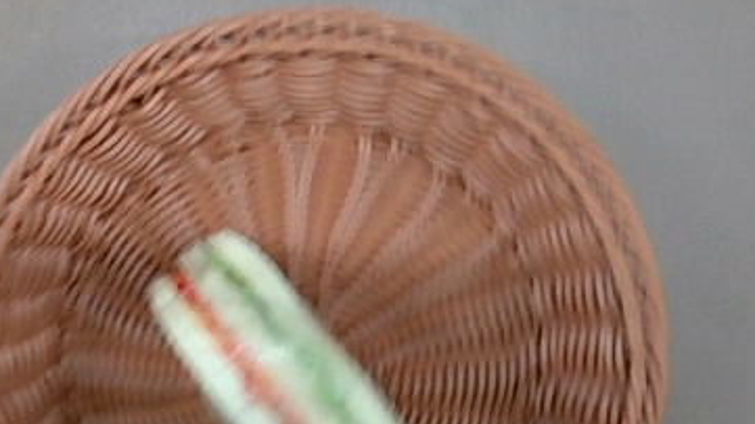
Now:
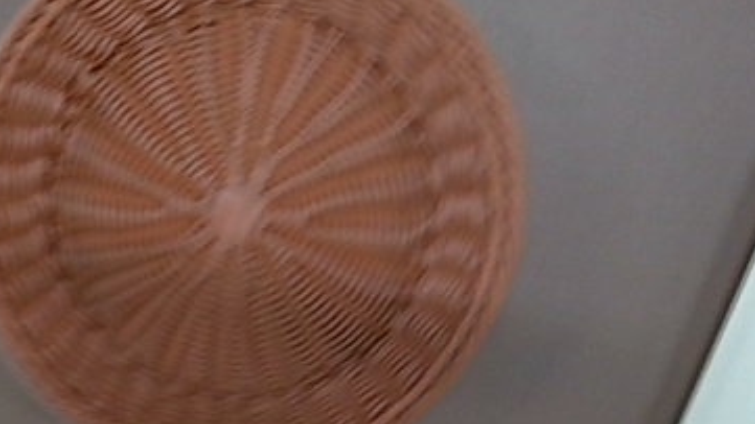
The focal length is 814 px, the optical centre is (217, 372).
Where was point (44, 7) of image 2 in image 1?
[39, 157]
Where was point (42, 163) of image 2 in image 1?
[50, 334]
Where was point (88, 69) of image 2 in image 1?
[96, 217]
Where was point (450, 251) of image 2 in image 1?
[571, 390]
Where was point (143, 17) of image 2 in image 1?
[159, 150]
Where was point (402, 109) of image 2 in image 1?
[491, 228]
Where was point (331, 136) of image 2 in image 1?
[404, 267]
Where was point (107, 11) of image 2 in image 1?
[116, 151]
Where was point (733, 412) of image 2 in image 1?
out of view
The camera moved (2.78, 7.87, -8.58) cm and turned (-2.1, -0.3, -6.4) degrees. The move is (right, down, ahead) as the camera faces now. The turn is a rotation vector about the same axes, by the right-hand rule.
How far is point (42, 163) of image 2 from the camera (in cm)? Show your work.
Same point in image 1: (50, 334)
Lens distortion: small
Without the rotation = (50, 334) rotated by (2.1, 0.3, 6.4) degrees = (61, 286)
Disparity in y = 286 - 163 = 123 px
Pixels from centre = 286 - 372 = -86 px
Depth = (focal length · move down - pixels from centre · move ahead) / disparity = (814 · 7.87 - (-86) · (-8.58)) / 123 = (6406.18 - 737.88) / 123 = 5668.3 / 123 = 46.1 cm
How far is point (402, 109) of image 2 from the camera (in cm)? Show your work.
Same point in image 1: (491, 228)
Lens distortion: small
Without the rotation = (491, 228) rotated by (2.1, 0.3, 6.4) degrees = (514, 229)
Disparity in y = 229 - 109 = 120 px
Pixels from centre = 229 - 372 = -143 px
Depth = (focal length · move down - pixels from centre · move ahead) / disparity = (814 · 7.87 - (-143) · (-8.58)) / 120 = (6406.18 - 1226.94) / 120 = 5179.24 / 120 = 43.2 cm
